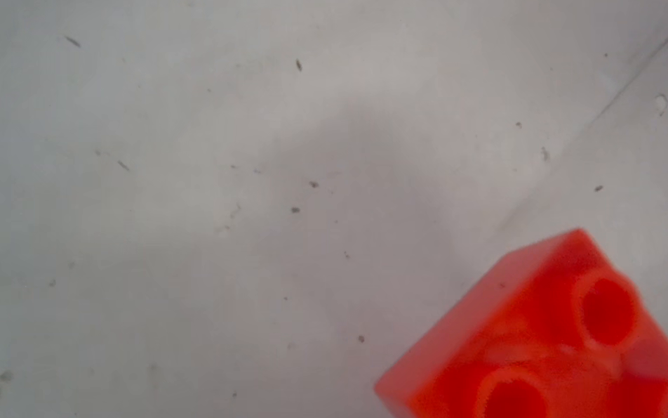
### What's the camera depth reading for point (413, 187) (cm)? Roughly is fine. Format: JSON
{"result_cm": 12}

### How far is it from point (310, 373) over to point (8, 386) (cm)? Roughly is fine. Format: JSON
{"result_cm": 6}

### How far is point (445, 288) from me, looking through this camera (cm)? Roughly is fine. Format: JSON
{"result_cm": 11}

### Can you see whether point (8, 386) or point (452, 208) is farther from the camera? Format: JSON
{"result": "point (452, 208)"}

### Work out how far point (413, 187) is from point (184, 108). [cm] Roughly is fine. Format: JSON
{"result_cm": 6}

